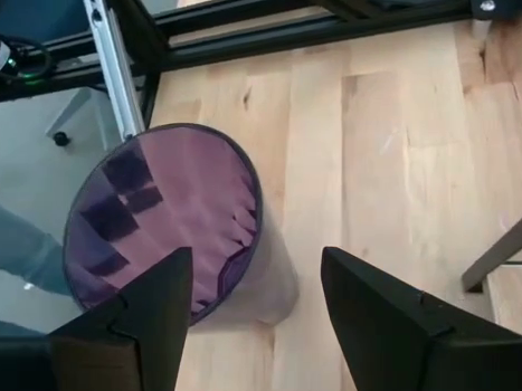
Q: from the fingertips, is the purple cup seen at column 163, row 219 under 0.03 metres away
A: No
